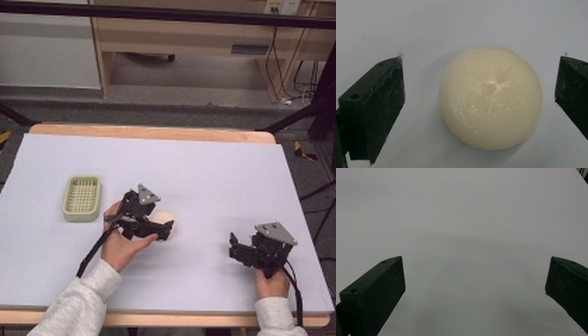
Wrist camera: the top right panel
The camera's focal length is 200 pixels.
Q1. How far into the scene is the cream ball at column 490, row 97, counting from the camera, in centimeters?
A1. 12 cm.

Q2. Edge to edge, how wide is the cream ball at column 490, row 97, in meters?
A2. 0.06 m.

